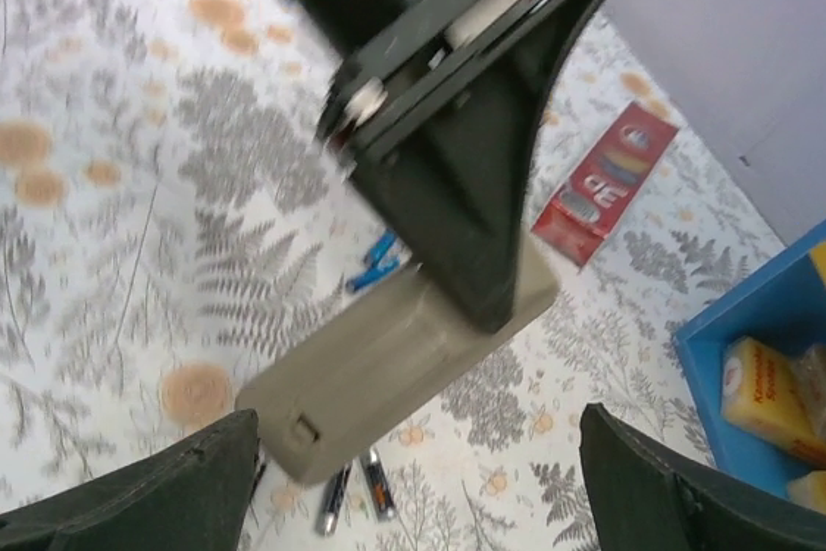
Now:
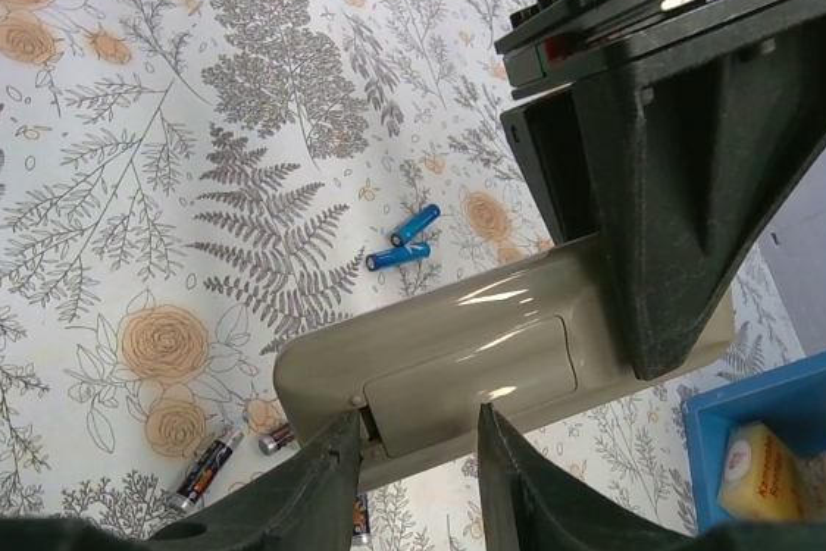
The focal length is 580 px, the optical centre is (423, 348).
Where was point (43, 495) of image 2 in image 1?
hidden
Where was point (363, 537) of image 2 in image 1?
[389, 512]
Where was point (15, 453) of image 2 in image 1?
hidden
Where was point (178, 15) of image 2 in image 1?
[150, 131]
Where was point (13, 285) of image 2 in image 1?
[73, 378]
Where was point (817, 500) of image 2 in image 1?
[814, 393]
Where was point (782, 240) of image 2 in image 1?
[752, 160]
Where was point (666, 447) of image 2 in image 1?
[663, 380]
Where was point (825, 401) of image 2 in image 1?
[797, 302]
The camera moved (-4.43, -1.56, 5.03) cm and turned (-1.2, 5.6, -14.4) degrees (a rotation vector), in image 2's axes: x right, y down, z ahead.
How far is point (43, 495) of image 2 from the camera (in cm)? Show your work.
In image 1: hidden, so can't triangulate
Estimated depth ≈ 22.7 cm
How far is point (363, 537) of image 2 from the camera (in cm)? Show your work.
In image 1: (389, 512)
Lens distortion: small
Corrected for the turn = (389, 512) rotated by (1.2, -5.6, 14.4) degrees = (294, 480)
Shift in x = 294 - 363 = -69 px
Pixels from centre = 294 - 423 = -129 px
Depth = (focal length · move right - pixels from centre · move ahead) / shift = (580 · (-4.43) - (-129) · 5.03) / (-69) = (-2569.4 - (-648.87)) / (-69) = -1920.53 / (-69) = 27.8 cm
